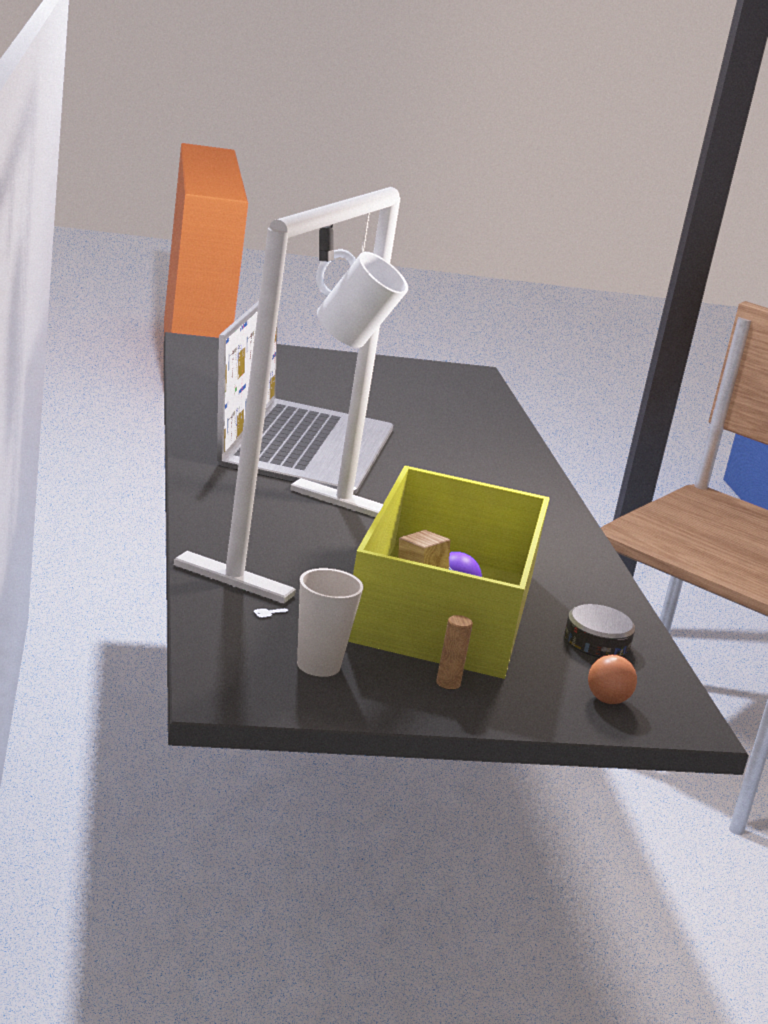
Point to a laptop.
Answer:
(287, 423)

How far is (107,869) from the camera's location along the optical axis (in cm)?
229.3

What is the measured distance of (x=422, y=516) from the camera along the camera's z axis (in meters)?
1.984

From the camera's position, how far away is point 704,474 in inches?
116.06

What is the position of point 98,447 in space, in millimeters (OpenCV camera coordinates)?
(-764, -172, 3871)

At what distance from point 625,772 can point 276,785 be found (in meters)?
0.693

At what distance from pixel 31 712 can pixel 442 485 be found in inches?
42.96

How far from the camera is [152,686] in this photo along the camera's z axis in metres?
2.813

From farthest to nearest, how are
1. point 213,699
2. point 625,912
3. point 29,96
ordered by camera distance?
point 625,912 > point 29,96 > point 213,699

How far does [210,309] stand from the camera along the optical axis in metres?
4.197

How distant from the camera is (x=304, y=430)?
233.9cm

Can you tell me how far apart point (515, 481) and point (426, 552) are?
2.055ft

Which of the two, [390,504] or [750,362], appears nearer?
[390,504]

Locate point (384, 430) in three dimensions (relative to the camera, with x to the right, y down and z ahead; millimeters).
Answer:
(1, -135, 2400)

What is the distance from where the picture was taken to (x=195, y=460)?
2186mm

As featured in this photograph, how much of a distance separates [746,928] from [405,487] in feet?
3.354

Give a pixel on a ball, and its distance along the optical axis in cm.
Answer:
(612,679), 166.9 cm

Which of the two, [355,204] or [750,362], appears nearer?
[355,204]

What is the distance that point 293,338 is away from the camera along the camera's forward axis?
198.61 inches
